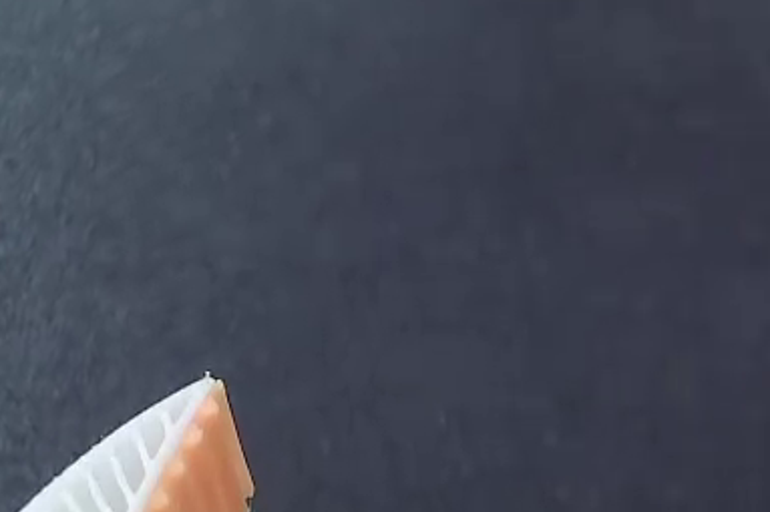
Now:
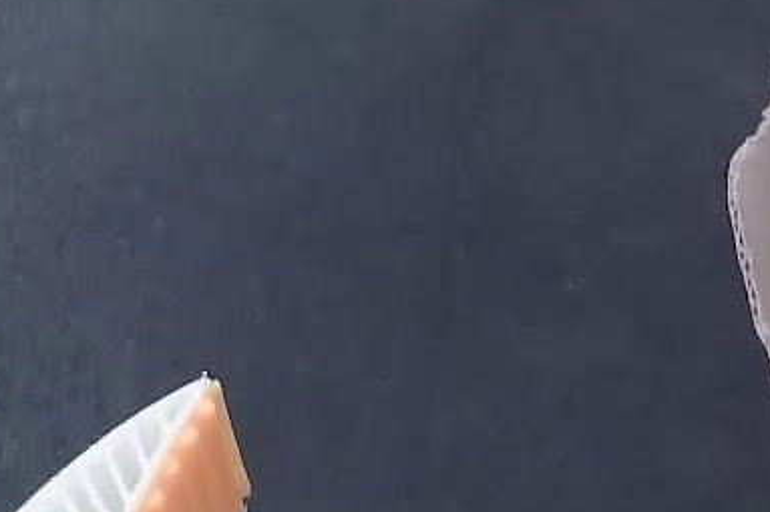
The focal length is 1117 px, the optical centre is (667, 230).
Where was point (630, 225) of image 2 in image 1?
[688, 109]
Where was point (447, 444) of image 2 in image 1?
[519, 291]
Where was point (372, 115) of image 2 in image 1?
[459, 22]
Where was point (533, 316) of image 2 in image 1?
[600, 184]
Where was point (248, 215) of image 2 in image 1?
[346, 107]
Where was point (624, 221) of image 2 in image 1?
[683, 106]
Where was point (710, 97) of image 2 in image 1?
[764, 2]
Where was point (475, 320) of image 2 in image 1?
[548, 188]
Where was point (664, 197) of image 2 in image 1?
[720, 86]
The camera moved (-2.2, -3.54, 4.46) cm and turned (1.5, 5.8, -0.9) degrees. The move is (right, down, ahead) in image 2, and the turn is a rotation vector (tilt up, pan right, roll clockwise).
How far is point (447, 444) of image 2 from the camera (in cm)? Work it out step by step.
Match in image 1: (519, 291)
Lens distortion: too large to triangulate
Depth by eye ≈ 32.6 cm
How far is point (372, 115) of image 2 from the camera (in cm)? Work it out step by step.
Match in image 1: (459, 22)
Lens distortion: too large to triangulate
Depth by eye ≈ 41.0 cm
